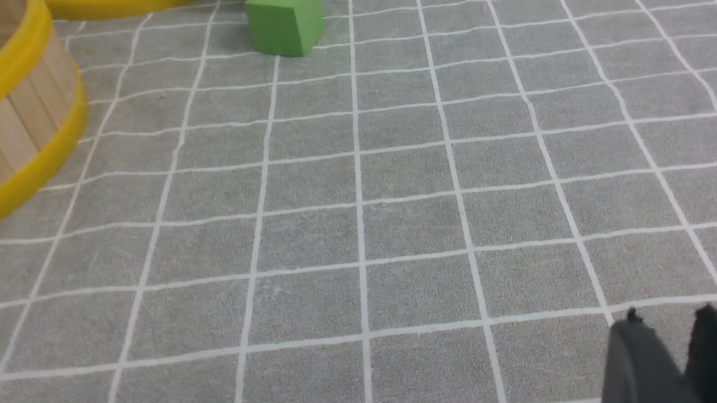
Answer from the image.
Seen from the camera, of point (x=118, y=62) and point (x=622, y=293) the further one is point (x=118, y=62).
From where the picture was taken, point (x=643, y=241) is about 28.9cm away.
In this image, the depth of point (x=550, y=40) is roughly 42.5cm.
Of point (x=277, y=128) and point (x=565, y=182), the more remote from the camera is point (x=277, y=128).
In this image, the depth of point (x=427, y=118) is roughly 37.6cm.
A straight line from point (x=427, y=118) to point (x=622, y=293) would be 15.4cm long.
